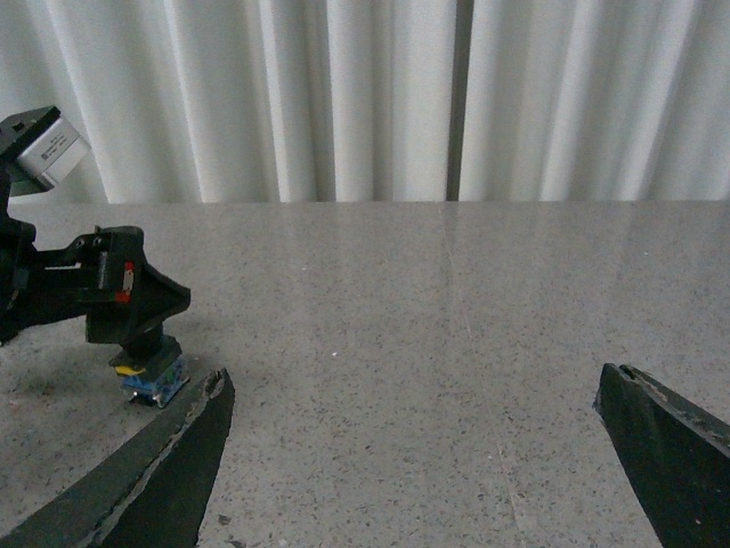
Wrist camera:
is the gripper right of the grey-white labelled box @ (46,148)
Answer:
yep
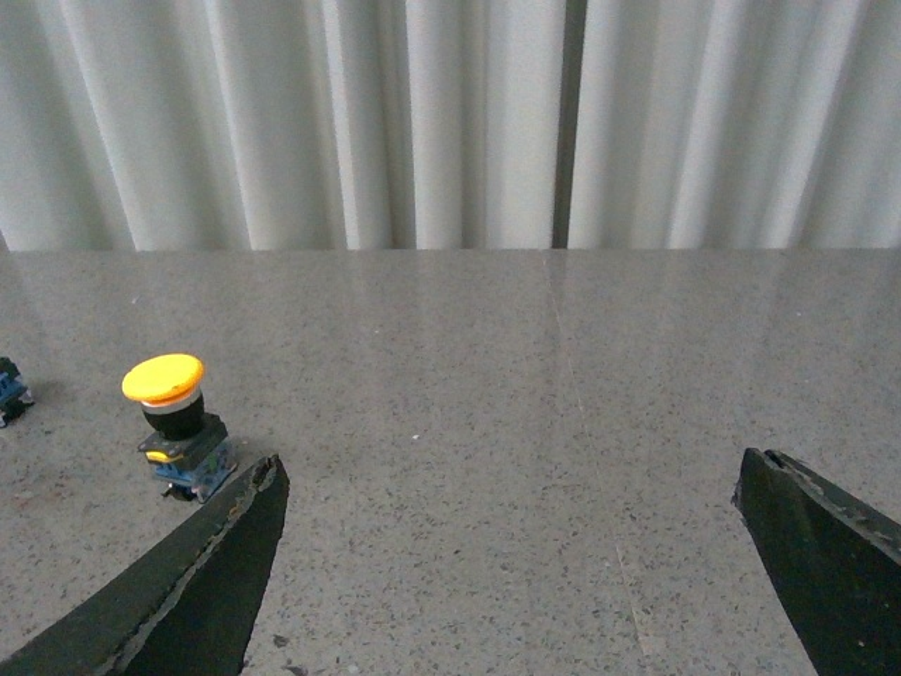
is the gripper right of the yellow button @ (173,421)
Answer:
yep
